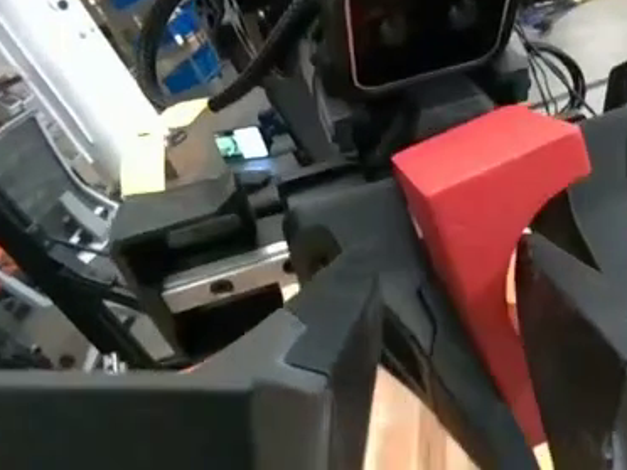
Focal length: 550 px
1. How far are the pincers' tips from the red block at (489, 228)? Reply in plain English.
Straight-line range from the fingertips to the red block at (489, 228): 0.012m.
